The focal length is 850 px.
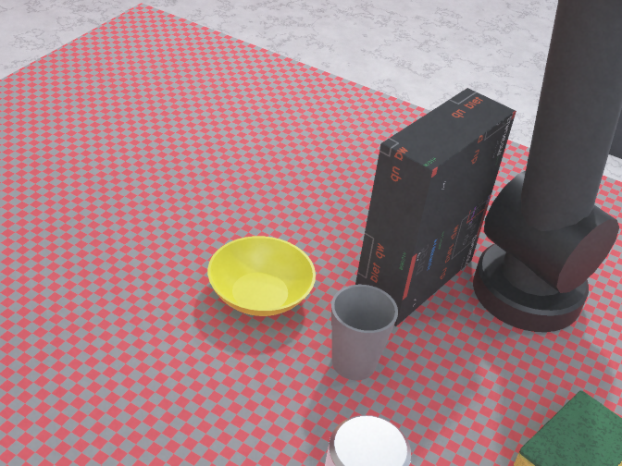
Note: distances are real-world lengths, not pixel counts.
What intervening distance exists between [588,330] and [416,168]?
1.033 ft

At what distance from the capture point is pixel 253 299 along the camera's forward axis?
0.95 meters

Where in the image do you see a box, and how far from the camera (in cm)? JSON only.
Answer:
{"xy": [432, 198], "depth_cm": 83.9}

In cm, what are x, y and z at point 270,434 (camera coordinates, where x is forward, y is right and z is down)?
(82.2, -3.9, 19.5)

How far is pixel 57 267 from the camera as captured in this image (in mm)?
965

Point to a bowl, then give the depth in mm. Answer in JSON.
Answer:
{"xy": [261, 275], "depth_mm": 983}

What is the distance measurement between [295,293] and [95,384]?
24.2 centimetres

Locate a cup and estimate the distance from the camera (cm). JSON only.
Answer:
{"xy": [362, 314], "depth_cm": 88.9}

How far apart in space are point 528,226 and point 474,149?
0.11 m

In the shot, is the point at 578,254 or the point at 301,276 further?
the point at 301,276

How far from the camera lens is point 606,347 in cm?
95.4

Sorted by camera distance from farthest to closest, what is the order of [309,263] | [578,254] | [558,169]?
[309,263] → [578,254] → [558,169]

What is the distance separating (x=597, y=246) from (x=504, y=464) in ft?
0.84

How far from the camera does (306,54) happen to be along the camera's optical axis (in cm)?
279.3

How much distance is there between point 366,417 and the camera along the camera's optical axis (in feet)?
2.29

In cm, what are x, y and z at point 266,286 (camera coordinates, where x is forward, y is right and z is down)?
(97.0, -5.1, 6.1)

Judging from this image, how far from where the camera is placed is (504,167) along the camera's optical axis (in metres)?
1.20

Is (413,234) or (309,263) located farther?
(309,263)

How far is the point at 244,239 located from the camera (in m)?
0.98

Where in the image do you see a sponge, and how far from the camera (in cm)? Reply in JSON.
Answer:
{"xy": [581, 437], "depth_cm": 82.0}

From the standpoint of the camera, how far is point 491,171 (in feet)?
3.07
